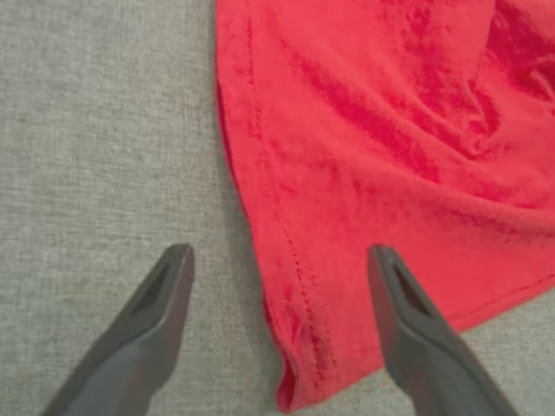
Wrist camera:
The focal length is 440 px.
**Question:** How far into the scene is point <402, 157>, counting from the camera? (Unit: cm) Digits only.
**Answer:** 16.7

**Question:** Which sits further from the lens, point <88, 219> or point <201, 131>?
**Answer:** point <201, 131>

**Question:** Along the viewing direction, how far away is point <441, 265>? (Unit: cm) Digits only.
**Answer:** 16.2

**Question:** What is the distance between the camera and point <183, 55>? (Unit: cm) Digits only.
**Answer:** 15.6

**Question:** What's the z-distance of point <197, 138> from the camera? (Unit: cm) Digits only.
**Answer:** 14.4

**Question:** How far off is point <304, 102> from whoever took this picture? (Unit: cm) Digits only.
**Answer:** 16.1

